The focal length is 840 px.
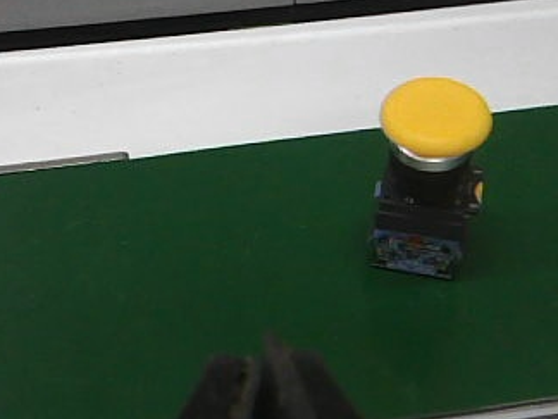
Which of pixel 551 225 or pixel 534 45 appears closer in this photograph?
pixel 551 225

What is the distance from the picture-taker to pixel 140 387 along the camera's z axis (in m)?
0.311

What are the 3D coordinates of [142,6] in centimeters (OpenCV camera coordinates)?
(-9.1, -13.5, 55.9)

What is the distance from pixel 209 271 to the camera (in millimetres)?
347

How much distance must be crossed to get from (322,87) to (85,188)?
19.9 centimetres

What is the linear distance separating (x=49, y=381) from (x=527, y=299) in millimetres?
186

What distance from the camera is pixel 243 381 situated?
108 mm

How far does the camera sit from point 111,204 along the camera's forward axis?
1.224ft

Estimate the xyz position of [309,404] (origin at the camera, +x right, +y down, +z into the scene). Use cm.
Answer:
(0.4, 2.3, 10.0)

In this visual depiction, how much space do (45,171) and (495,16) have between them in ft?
1.087

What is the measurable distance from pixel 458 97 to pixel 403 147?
1.04 inches

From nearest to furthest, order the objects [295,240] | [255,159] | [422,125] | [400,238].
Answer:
[422,125]
[400,238]
[295,240]
[255,159]

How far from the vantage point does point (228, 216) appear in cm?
36.7

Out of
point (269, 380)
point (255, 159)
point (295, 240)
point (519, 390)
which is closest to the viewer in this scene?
point (269, 380)

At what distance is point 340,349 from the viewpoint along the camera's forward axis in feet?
1.049

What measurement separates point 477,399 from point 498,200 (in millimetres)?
98

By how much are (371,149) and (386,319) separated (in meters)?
0.095

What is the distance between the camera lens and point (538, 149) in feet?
1.271

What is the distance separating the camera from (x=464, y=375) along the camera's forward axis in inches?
12.23

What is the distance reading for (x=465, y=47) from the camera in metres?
0.550

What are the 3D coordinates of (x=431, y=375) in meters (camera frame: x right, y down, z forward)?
(0.056, 0.061, 0.311)

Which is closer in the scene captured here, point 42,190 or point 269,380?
point 269,380

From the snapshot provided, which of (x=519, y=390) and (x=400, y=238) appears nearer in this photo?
(x=519, y=390)
